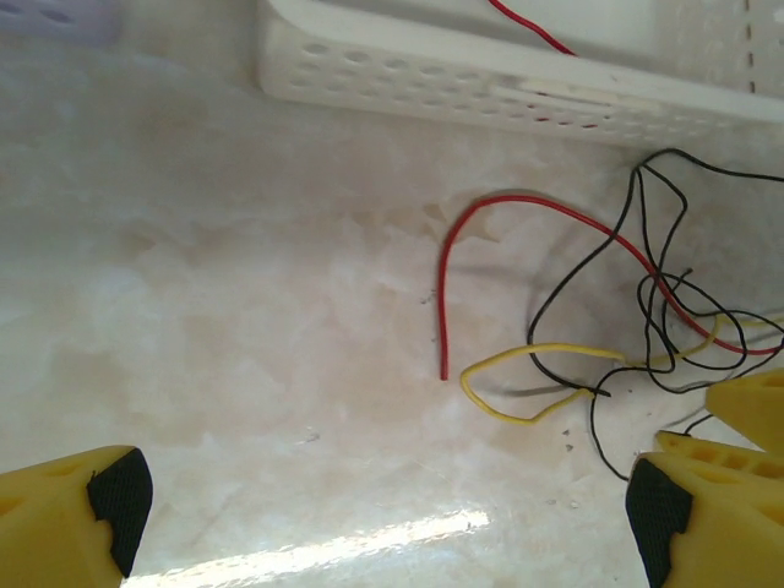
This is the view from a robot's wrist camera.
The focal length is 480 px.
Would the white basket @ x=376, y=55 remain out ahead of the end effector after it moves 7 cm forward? Yes.
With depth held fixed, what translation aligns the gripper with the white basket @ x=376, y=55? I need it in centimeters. left by 0.4 / up by 7.4
